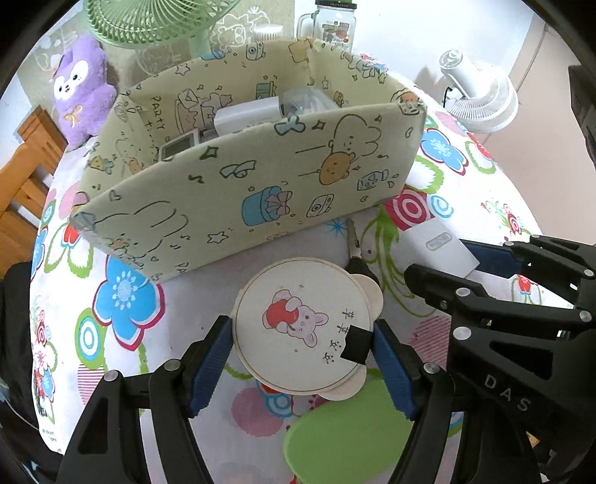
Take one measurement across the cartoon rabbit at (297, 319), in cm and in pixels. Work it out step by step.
Actual size ≈ 2.7 cm
Edge pixels: (269, 305), (315, 328)
Size in pixels = sqrt((315 - 269)^2 + (328 - 305)^2) = 51 px
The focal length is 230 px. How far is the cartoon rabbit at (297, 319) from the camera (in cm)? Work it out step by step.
Depth = focal length * actual size / size in pixels = 230 * 2.7 / 51 = 12.2 cm
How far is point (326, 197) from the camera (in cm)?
13.6
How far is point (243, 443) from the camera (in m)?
0.116
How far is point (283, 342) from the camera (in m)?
0.110
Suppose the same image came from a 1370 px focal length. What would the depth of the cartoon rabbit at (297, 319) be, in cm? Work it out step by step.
Depth = focal length * actual size / size in pixels = 1370 * 2.7 / 51 = 72.5 cm
